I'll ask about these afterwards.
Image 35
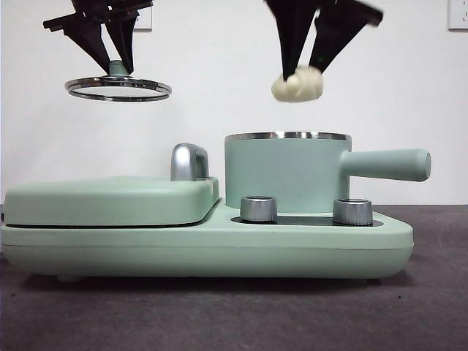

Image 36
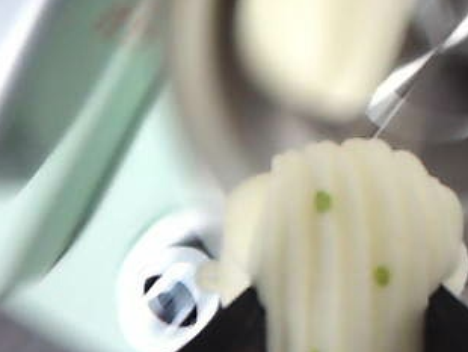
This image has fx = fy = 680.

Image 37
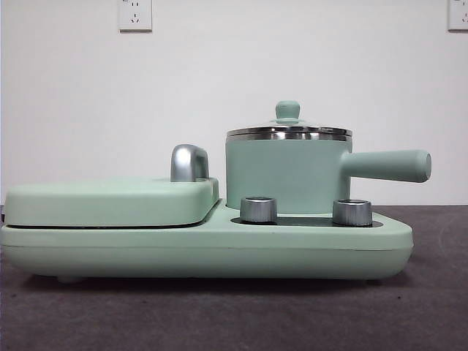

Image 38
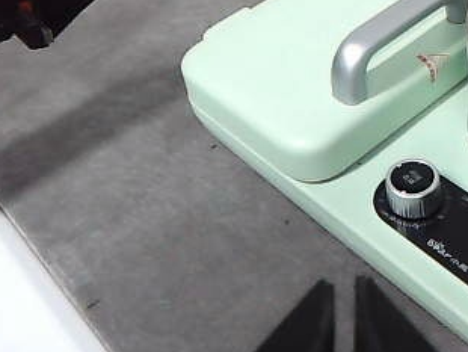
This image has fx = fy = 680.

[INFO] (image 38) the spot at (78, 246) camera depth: 536 millimeters
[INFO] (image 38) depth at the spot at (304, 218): 497 millimeters
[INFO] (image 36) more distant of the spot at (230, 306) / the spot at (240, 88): the spot at (240, 88)
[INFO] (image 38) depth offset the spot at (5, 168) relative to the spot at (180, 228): 100 millimeters
